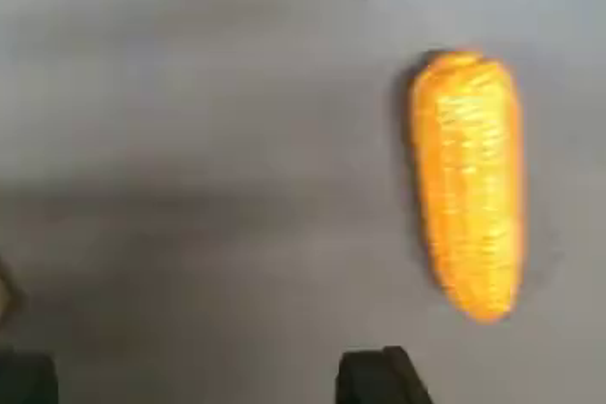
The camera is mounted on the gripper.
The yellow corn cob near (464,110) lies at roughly 28 cm from the camera.
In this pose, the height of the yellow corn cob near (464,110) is 4 cm.
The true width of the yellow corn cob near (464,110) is 5 cm.
